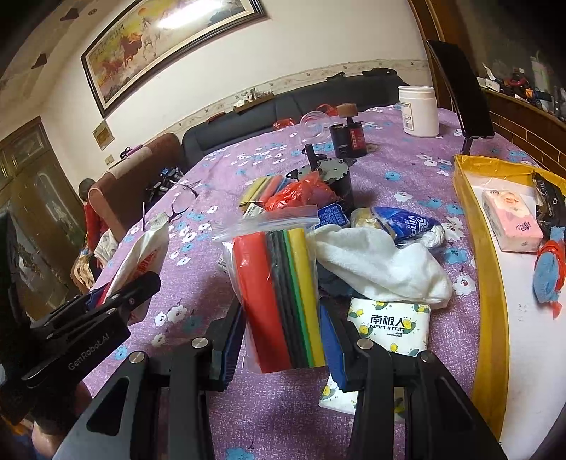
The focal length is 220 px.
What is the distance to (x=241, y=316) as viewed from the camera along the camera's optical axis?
0.10 m

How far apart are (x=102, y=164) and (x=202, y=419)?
2985 millimetres

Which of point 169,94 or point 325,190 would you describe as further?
point 169,94

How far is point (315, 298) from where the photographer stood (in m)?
0.12

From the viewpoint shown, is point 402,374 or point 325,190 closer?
point 402,374

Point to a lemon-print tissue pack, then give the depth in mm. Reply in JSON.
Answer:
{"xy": [388, 325], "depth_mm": 109}

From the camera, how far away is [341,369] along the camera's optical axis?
0.07 m

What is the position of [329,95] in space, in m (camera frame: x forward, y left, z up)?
(1.204, -0.339, 1.016)

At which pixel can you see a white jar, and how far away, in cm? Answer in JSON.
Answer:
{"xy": [419, 110], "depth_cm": 30.0}

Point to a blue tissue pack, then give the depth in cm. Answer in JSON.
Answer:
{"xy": [406, 223], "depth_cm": 15.6}

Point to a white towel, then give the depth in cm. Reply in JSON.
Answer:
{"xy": [382, 265], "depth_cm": 12.5}

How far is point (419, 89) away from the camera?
0.27 meters

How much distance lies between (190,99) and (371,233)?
1.99m

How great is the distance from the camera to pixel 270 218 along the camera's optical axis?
0.13 meters

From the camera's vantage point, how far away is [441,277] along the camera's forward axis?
11.1 centimetres

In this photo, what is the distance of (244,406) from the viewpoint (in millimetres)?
117

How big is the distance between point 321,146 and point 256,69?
4.828 feet

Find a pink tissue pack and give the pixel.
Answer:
(511, 223)

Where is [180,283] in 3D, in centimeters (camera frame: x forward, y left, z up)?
(24.0, 11.9, -4.7)

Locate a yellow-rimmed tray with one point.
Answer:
(491, 282)

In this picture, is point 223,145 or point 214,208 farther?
point 223,145

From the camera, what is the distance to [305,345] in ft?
0.36

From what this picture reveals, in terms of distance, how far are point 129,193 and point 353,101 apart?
1.63 metres
